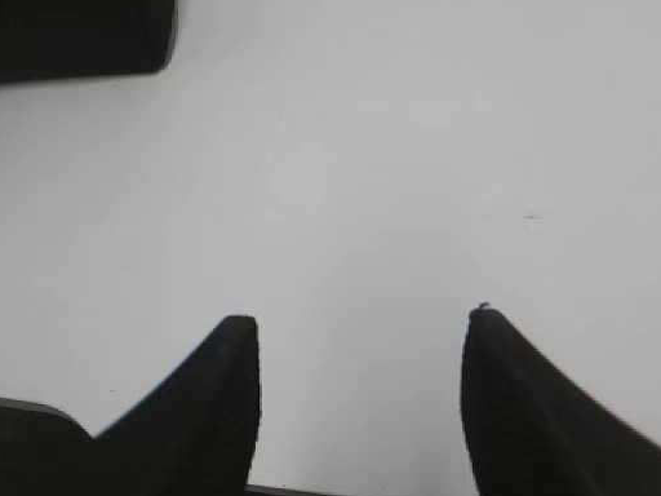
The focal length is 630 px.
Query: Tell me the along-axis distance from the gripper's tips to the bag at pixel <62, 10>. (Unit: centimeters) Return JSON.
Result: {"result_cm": 31.6}
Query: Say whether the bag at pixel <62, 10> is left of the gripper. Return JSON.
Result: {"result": true}
